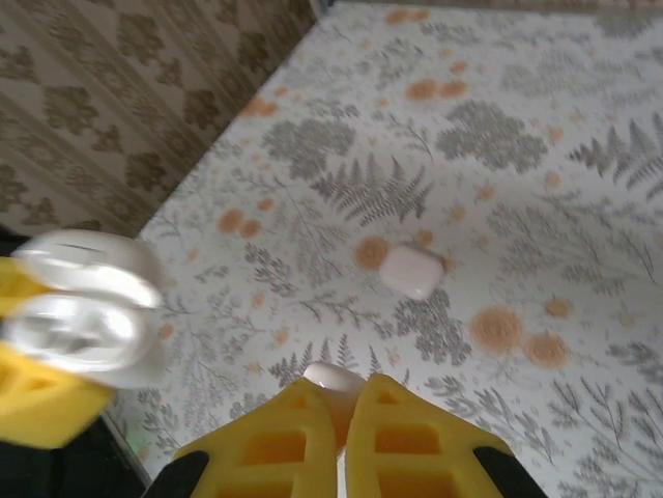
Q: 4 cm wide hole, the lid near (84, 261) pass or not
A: Yes.
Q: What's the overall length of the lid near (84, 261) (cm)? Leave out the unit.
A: 4.4
